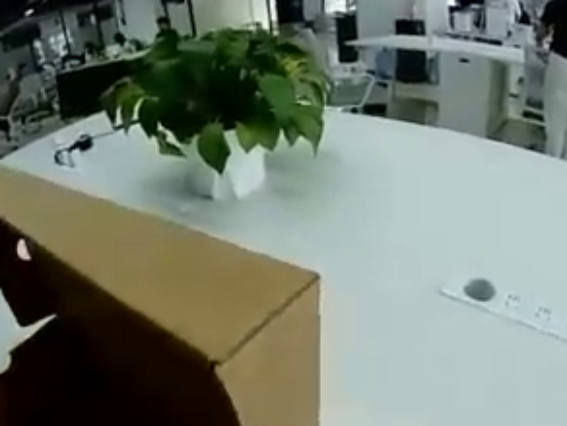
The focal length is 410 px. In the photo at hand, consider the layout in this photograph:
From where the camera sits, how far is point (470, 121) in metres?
2.832

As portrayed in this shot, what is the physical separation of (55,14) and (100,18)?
0.742 m

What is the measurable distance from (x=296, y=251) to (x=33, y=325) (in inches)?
14.69

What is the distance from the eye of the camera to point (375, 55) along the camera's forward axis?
14.974 feet

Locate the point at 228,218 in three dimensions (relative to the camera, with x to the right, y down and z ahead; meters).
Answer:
(-0.088, 0.009, 0.653)

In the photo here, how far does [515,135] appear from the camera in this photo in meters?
2.871

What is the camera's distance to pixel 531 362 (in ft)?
1.122

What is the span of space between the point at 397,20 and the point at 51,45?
4.958 metres

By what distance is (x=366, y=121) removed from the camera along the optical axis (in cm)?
105.0

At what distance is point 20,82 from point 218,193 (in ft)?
19.025

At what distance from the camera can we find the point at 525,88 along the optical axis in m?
2.408

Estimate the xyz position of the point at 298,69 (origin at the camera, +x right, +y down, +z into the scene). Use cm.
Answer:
(2.5, -23.8, 64.4)

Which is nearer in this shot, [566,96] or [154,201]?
[154,201]

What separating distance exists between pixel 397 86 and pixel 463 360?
460.7cm

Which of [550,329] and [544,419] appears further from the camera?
[550,329]

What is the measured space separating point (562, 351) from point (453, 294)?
5.86 inches

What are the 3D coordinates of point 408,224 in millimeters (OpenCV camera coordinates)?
(186, 14, 589)

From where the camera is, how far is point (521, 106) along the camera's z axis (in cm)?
252.6

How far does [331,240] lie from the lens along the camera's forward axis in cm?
57.1

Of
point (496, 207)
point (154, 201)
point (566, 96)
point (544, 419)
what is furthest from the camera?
point (566, 96)

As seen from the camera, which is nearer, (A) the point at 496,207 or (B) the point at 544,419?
(B) the point at 544,419

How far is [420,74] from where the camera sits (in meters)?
4.567

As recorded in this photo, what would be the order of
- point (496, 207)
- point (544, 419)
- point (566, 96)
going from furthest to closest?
point (566, 96)
point (496, 207)
point (544, 419)
